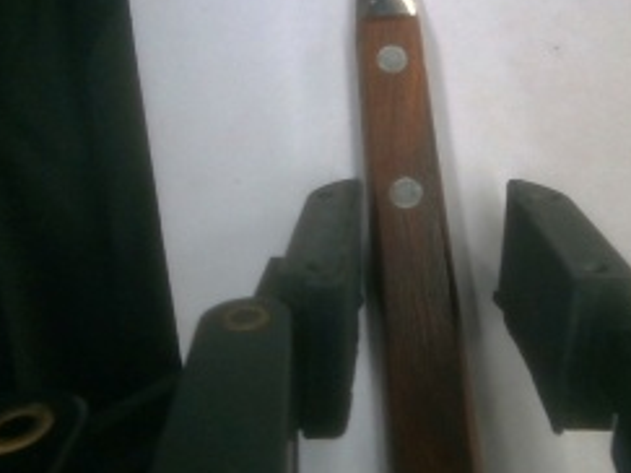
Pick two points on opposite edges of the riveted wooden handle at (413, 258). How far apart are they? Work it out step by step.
Physical span: about 1.2 cm
Edge pixels: (374, 263), (449, 255)
Span in pixels = sqrt((449 - 374)^2 + (263 - 255)^2) = 75 px
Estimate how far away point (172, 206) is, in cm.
11.5
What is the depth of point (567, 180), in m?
0.115
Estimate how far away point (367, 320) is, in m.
0.093
